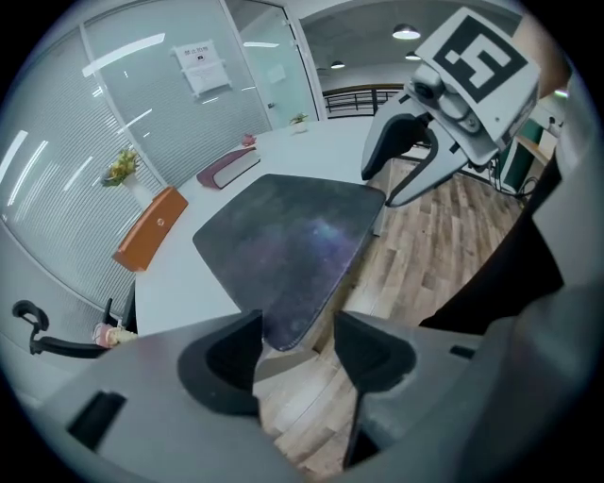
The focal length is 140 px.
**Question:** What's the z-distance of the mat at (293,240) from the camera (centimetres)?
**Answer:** 15.2 centimeters.

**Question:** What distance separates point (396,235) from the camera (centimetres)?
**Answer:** Estimated at 93.1 centimeters.

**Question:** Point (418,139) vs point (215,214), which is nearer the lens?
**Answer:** Point (418,139) is the nearer one.

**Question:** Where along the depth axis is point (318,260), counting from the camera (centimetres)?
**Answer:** That's 12.9 centimeters.

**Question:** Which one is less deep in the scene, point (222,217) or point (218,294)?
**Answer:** The closer one is point (218,294).

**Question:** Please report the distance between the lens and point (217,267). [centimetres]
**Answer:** 16.0 centimeters from the camera.

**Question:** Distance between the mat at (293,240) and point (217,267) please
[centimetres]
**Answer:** Just about 10.0 centimeters.

